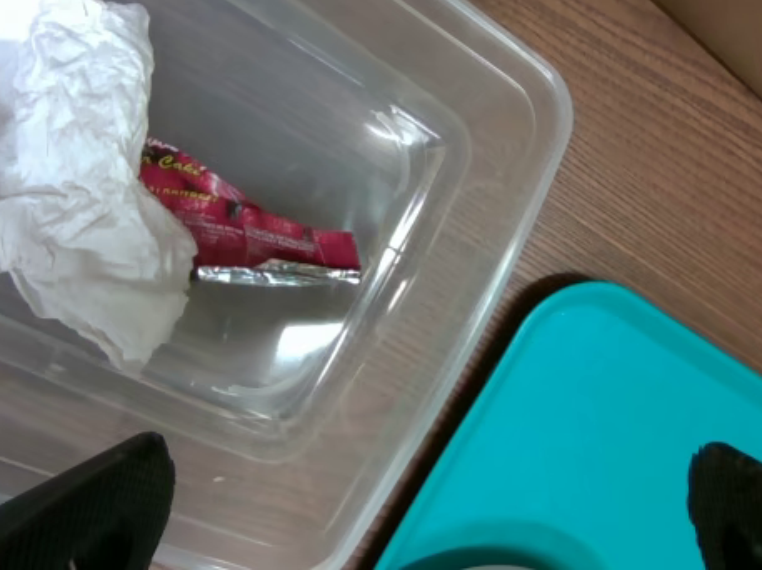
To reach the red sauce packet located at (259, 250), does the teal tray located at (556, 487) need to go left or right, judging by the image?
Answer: left
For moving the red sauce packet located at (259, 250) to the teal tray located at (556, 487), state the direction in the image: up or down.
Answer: down
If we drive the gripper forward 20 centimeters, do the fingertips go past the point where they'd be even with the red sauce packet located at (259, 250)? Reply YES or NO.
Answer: YES
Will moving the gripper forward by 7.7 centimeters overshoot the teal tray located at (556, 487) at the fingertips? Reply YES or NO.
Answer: NO
